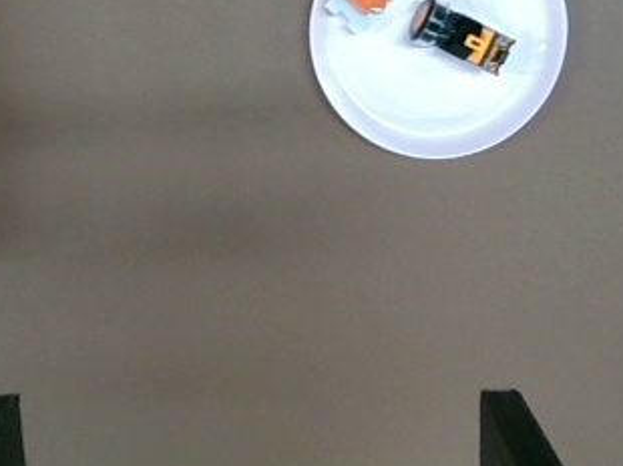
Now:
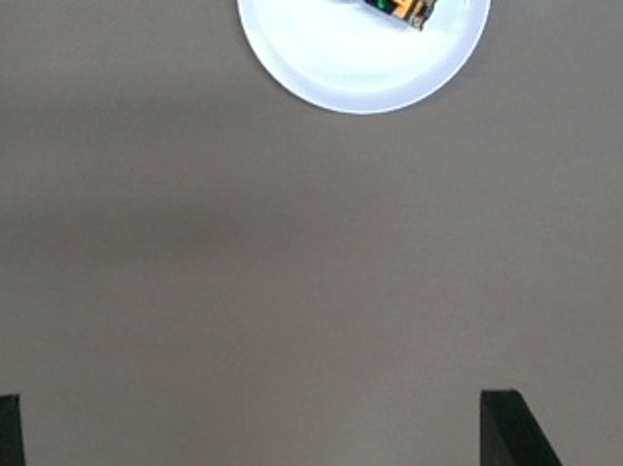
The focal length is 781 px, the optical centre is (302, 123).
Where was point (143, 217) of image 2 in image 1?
[220, 264]
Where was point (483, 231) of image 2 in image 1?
[562, 275]
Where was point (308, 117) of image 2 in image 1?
[381, 159]
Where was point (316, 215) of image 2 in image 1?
[392, 260]
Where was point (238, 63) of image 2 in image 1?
[311, 109]
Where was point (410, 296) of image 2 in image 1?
[489, 340]
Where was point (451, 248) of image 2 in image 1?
[530, 291]
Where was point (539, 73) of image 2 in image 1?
[617, 113]
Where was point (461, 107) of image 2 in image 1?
[537, 149]
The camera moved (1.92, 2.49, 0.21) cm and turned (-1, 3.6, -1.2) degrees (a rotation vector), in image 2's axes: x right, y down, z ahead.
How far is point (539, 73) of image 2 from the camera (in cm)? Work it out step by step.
Same point in image 1: (617, 113)
Lens distortion: small
Corrected for the turn = (617, 113) rotated by (1, -3.6, 1.2) degrees = (562, 106)
Disparity in y = 106 - 73 = 33 px
Pixels from centre = 106 - 123 = -17 px
Depth = (focal length × move down - pixels from centre × move ahead) / disparity = (781 × 2.49 - (-17) × 0.21) / 33 = (1944.69 - (-3.57)) / 33 = 1948.26 / 33 = 59.0 cm
